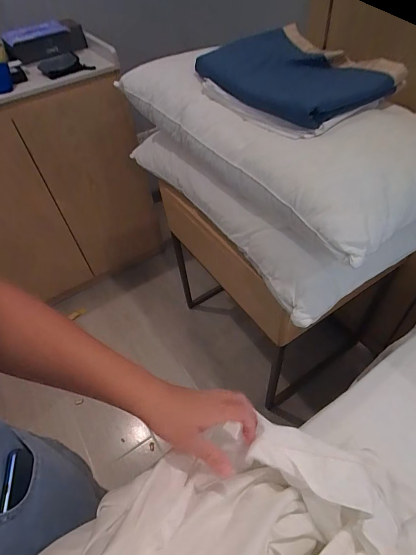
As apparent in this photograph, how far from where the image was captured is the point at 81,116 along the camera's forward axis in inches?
39.13

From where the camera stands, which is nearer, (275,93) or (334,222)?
(334,222)

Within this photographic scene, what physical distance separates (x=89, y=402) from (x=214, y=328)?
1.758 ft

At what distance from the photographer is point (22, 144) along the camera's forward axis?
973mm

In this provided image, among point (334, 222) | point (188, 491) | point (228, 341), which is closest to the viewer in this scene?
point (188, 491)

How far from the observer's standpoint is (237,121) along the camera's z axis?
24.52 inches

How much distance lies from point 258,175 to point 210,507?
46.8 centimetres

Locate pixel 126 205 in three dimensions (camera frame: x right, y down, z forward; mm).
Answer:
(-309, -273, 1261)

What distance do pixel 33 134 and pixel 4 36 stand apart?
11.93 inches

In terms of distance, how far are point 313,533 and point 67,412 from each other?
1.01 metres

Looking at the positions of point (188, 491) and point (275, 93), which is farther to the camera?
point (275, 93)

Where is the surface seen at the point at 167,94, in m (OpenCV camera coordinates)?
(-0.086, -0.392, 0.709)

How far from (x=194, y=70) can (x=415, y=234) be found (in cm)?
56.0

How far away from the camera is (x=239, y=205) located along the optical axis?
2.163 feet

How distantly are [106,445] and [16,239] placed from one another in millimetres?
793

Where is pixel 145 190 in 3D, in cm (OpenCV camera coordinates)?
(-23.4, -32.5, 123.4)

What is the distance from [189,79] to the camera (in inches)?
28.18

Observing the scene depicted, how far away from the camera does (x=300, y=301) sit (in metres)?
0.55

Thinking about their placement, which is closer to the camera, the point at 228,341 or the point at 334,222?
the point at 334,222

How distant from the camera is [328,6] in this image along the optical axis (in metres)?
0.77

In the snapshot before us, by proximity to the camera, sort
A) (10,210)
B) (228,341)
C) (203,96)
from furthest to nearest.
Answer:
(228,341), (10,210), (203,96)

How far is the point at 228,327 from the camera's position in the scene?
4.370 ft

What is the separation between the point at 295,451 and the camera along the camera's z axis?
36.2 cm
